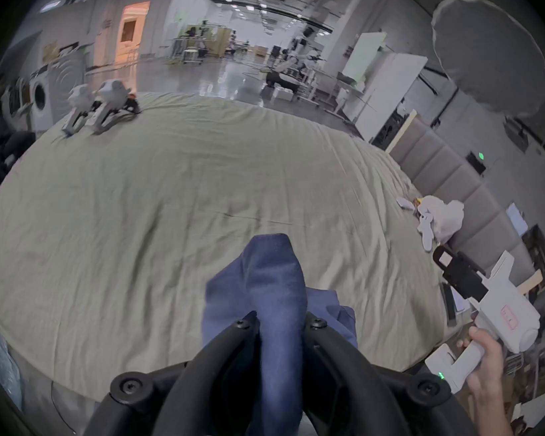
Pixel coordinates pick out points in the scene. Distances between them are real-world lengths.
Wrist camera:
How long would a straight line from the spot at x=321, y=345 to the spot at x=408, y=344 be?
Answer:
447 mm.
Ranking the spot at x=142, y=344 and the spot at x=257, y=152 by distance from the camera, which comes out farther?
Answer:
The spot at x=257, y=152.
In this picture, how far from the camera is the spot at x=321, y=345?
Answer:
68 mm.
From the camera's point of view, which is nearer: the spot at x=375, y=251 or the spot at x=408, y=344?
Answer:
The spot at x=408, y=344.
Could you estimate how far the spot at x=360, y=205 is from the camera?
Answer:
568 mm.
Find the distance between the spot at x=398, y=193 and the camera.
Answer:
738 mm.
